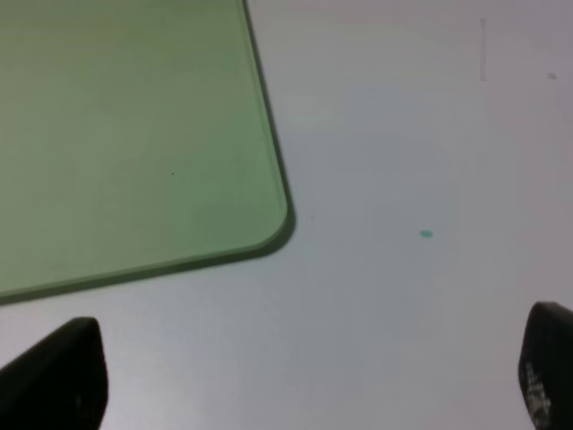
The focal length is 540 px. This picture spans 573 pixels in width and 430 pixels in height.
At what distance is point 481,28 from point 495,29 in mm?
13

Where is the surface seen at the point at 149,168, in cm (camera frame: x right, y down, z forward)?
(-11.1, -3.5, 44.3)

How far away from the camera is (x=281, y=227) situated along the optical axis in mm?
407

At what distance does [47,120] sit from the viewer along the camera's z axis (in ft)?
1.560

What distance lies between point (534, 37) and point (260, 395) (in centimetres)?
40.1

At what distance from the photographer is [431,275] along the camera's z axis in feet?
1.259

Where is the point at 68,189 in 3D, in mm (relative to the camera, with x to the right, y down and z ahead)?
(-173, -18, 436)

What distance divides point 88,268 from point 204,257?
0.279 ft

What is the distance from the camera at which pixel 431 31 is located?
0.516 metres

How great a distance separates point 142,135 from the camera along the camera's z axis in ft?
1.514

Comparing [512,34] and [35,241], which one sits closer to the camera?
[35,241]

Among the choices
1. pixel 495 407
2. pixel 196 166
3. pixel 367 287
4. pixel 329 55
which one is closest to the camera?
pixel 495 407

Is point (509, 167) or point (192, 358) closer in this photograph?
point (192, 358)

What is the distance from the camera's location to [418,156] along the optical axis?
0.439 meters

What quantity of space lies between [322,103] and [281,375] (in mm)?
237

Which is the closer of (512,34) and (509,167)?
(509,167)

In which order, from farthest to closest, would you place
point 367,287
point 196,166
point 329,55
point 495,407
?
point 329,55 → point 196,166 → point 367,287 → point 495,407

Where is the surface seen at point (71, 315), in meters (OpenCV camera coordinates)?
(-0.150, 0.072, 0.382)

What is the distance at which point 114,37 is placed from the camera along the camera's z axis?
1.736 ft

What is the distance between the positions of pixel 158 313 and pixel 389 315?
6.27 inches

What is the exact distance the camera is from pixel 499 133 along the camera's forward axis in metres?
0.448

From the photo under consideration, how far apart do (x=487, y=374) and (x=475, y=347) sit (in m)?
0.018

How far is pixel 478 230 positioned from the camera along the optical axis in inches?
15.78
